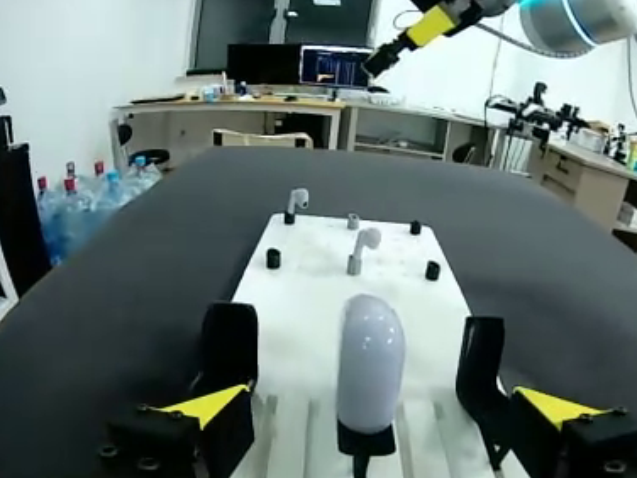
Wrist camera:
Prompt: At what distance from the camera does the earbuds @ (363, 239) appear? (Unit: millimetres) A rough figure will do.
Response: 256 millimeters.

Prompt: At what distance from the camera does the earbud case @ (371, 353) appear? (Unit: millimetres) A rough figure will do.
Response: 113 millimeters.

Prompt: At what distance from the camera does the spot at (383, 370) appear? (Unit: millimetres) A rough figure will do.
Response: 112 millimeters.

Prompt: At what distance from the camera does the black stand @ (360, 444) appear? (Unit: millimetres) A rough figure will do.
Response: 110 millimeters.

Prompt: At what distance from the camera does the spot at (468, 75) appear? (Unit: millimetres) A rough figure will do.
Response: 2437 millimeters.

Prompt: At what distance from the camera does the spot at (188, 241) appear? (Unit: millimetres) A rough figure will do.
Response: 313 millimeters.

Prompt: What's the straight distance from the black stand @ (360, 444) over to the earbud case @ (371, 353)? (Unit: millimetres) A rough figure will do.
Response: 35 millimeters.

Prompt: Camera-to-spot at (397, 136) range? (Unit: millimetres) A rough figure will do.
Response: 2623 millimeters.

